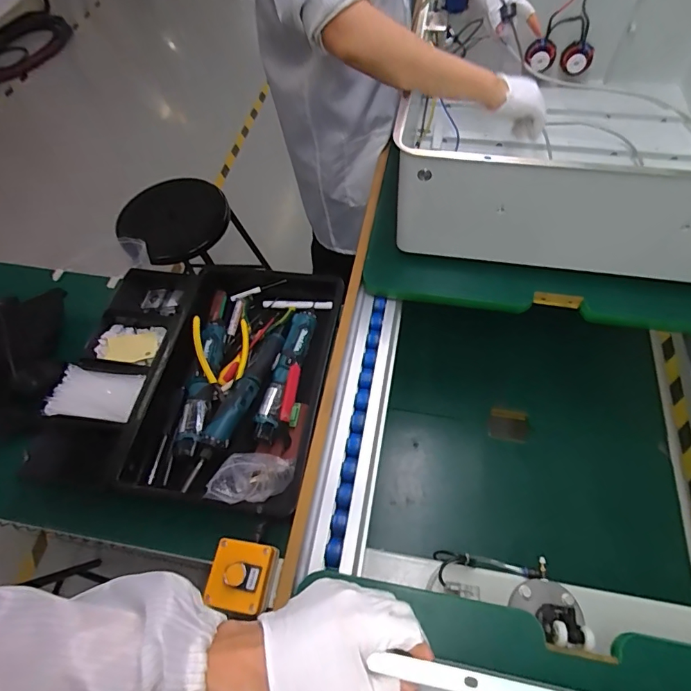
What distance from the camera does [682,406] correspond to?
58.47 inches

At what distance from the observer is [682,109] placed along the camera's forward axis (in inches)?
37.61

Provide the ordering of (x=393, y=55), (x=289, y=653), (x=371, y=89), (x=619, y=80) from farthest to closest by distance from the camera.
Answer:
(x=619, y=80)
(x=371, y=89)
(x=393, y=55)
(x=289, y=653)

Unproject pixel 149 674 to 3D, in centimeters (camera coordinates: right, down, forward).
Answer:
(-12.6, 21.1, 30.4)

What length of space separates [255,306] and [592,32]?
93.5 centimetres

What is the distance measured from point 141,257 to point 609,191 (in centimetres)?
99.1

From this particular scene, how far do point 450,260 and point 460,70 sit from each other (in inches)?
11.77

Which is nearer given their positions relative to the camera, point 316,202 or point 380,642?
point 380,642

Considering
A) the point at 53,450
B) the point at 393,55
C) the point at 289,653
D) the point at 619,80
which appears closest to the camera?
the point at 289,653

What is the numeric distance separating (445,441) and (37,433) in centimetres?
78.0

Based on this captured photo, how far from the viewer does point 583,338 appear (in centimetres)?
104.2

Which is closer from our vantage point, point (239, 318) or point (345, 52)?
point (345, 52)

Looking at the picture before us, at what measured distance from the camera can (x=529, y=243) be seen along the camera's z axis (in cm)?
72.9

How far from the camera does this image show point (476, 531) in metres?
0.934

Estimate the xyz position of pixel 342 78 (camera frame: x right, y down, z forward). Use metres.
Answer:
(-0.006, -0.493, 0.807)

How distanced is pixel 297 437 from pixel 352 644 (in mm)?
471

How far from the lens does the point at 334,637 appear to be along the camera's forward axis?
0.323 m

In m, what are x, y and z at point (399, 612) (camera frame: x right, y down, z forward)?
(0.041, 0.202, 0.348)

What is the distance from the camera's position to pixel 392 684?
33.3 centimetres

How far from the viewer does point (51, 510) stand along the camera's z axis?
0.734m

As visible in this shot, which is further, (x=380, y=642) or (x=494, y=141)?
(x=494, y=141)

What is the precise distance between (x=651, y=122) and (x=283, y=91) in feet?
2.566

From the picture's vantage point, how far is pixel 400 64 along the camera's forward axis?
24.05 inches
